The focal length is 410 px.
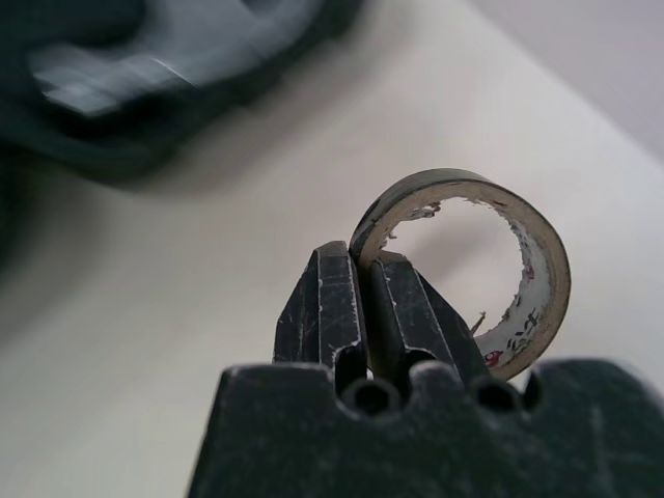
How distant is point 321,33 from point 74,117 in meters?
0.09

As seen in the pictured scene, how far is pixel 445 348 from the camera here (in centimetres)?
6.4

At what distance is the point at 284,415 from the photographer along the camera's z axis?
0.179 ft

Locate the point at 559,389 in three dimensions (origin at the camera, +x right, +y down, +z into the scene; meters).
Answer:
(0.032, 0.020, 0.056)

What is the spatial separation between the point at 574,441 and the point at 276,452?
36 millimetres

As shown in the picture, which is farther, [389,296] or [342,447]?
[389,296]

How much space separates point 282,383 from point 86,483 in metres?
0.10

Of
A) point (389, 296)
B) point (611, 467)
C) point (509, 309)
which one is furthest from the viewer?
point (509, 309)

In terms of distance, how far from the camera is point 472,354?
6.4cm

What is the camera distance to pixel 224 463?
0.05 m

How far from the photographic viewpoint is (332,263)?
0.09 metres

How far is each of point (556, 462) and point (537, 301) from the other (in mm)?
57

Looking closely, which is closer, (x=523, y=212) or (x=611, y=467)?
(x=611, y=467)

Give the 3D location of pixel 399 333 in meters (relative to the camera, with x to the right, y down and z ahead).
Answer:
(0.012, 0.014, 0.066)

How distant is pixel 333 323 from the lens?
0.223ft

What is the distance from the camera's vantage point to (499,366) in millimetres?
100

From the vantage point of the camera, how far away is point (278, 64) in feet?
0.46
